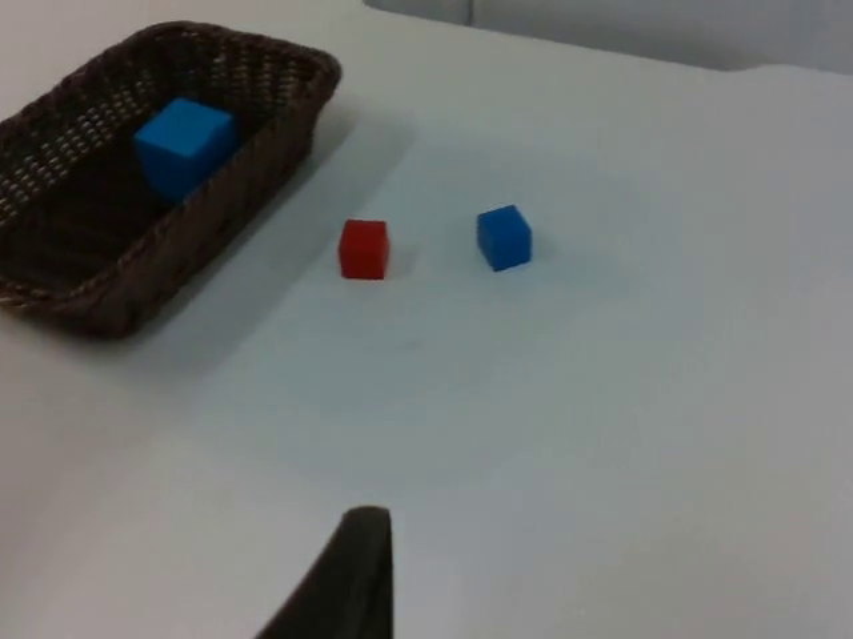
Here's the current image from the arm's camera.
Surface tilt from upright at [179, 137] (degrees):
88
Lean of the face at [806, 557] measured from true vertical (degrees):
90
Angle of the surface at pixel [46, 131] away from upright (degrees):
15
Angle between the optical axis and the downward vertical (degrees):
43
